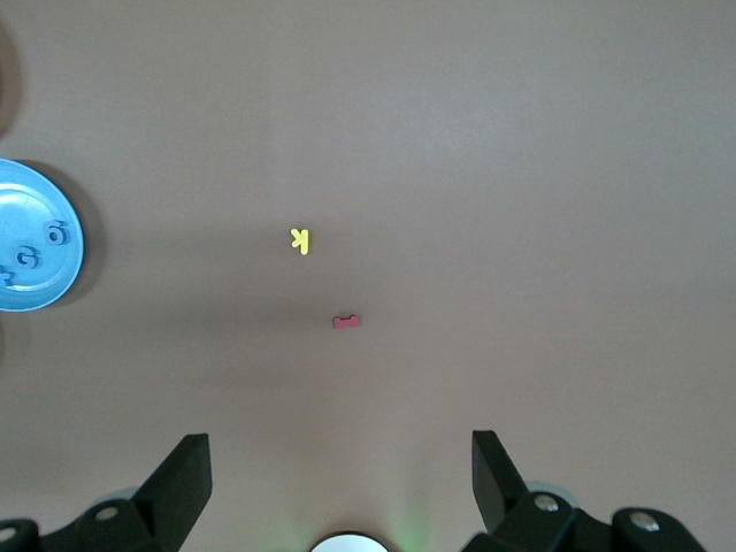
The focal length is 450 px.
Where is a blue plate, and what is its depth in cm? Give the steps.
Location: (41, 244)
Edges: (41, 175), (41, 306)
Apparent span = 306 − 175 = 131 px
Actual span ≈ 17.0 cm
Distance from the camera = focal length × actual span / apparent span = 450 × 17.0 / 131 = 58.4 cm
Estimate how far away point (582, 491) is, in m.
0.697
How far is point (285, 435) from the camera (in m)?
0.664
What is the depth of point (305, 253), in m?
0.592
